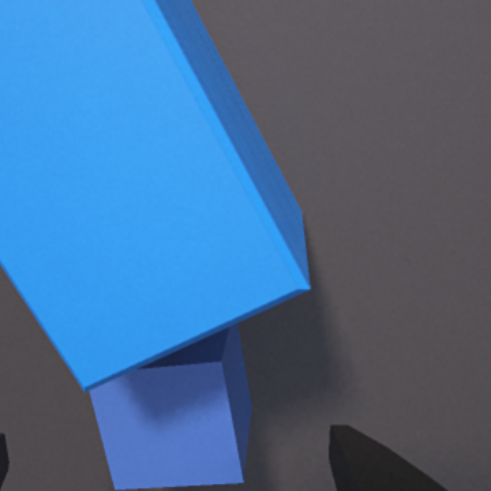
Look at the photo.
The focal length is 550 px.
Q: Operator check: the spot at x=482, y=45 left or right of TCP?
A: Right.
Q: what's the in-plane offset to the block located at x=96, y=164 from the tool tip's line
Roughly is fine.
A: Left: 9 mm / up: 59 mm.
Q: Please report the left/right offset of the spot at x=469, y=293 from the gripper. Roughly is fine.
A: Right: 76 mm.
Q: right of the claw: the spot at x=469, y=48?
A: Yes.
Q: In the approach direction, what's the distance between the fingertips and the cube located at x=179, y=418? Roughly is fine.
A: 14 mm.
